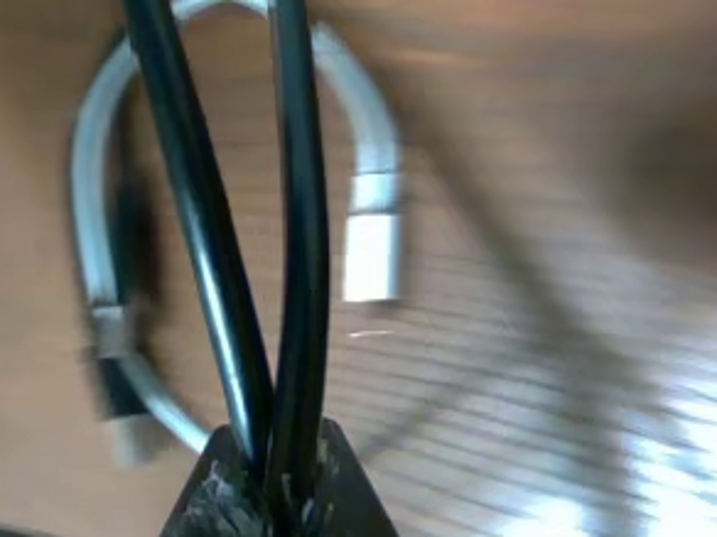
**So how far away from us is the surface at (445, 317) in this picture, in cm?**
15.8 centimetres

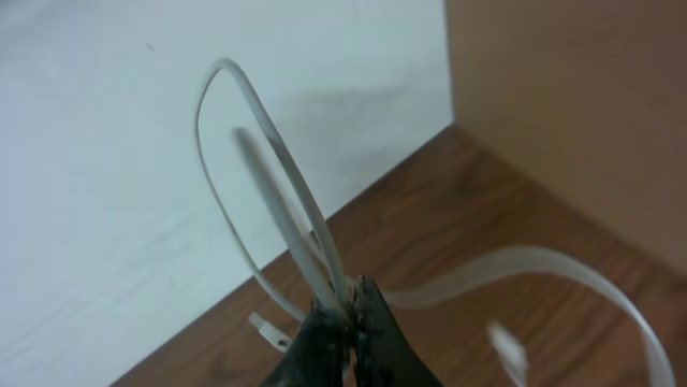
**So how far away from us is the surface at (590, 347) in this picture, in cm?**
33.2 centimetres

